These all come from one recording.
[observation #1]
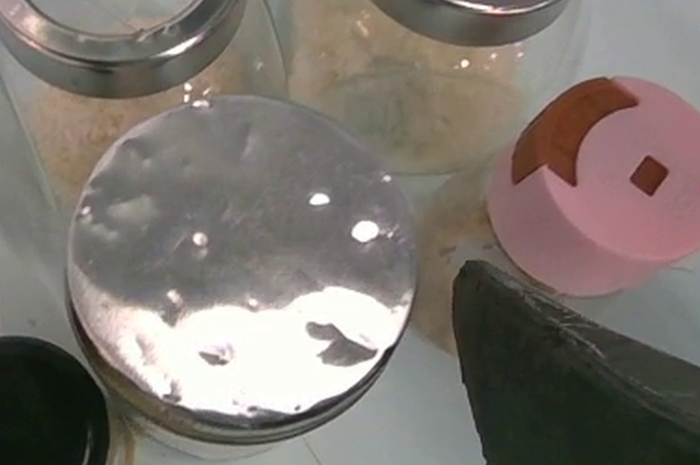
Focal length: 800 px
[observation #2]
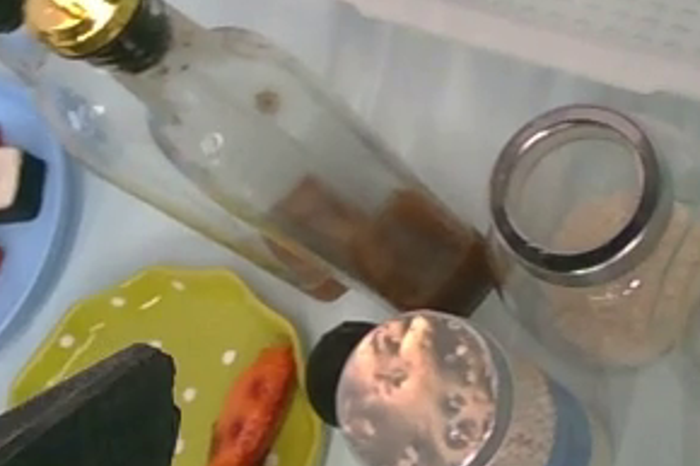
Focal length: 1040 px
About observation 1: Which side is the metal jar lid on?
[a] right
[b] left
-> b
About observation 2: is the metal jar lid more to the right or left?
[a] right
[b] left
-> a
